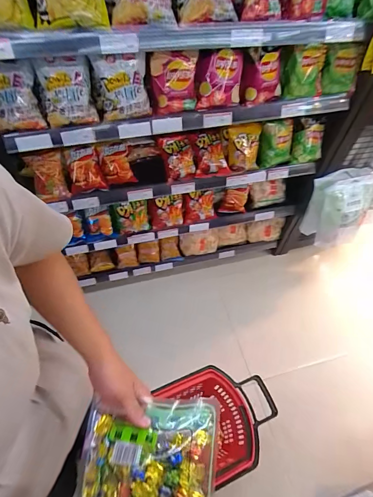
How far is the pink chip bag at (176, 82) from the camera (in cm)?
96.0
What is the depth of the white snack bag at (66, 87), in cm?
91.3
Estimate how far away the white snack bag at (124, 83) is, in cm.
91.7
